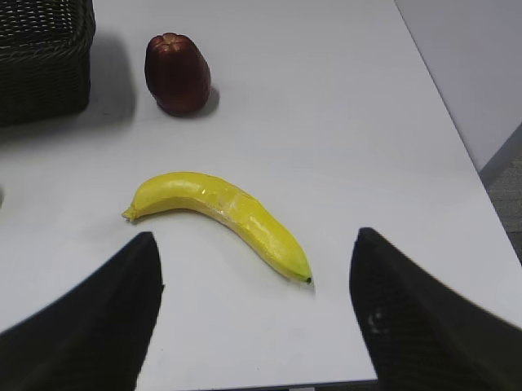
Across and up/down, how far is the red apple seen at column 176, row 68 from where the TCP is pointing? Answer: 77 mm left / 9 mm up
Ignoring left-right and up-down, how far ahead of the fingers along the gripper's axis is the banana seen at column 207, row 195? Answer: 219 mm
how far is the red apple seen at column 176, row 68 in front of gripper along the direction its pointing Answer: 316 mm
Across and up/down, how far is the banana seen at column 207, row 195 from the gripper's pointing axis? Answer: 42 mm left / 85 mm down
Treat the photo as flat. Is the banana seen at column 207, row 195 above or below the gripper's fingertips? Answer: above
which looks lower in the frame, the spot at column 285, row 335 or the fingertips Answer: the spot at column 285, row 335
